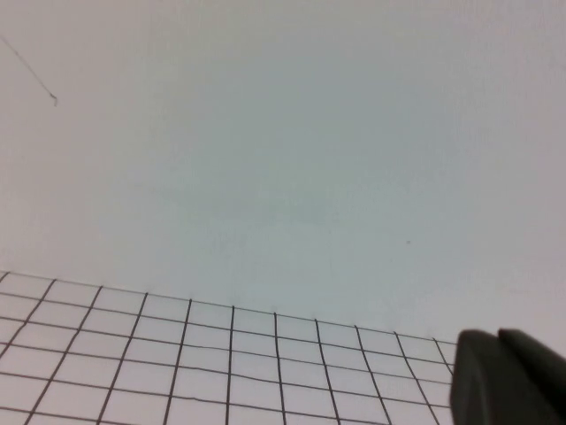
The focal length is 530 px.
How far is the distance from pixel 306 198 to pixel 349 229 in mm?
68

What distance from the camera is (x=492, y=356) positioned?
3.99 inches

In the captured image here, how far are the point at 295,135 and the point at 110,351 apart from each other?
29.7 centimetres

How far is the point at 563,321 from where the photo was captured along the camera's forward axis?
72.1cm

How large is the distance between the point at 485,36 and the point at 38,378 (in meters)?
0.54

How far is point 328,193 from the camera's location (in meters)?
0.62

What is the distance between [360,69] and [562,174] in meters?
0.28

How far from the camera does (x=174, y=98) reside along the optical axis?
561 millimetres

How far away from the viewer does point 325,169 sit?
1.985 ft

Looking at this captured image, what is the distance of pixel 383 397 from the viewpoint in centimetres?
59.1

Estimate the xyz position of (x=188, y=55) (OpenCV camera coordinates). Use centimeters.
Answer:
(-9.2, -16.9, 53.8)

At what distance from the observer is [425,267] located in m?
0.67

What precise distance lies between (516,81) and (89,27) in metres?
0.44

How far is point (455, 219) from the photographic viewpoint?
0.65 m

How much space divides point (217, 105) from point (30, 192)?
0.751 ft

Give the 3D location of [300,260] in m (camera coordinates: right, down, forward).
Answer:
(0.023, 0.045, 0.658)

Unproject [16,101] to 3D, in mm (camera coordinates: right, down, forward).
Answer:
(-272, -126, 556)

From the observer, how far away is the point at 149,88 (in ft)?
1.82
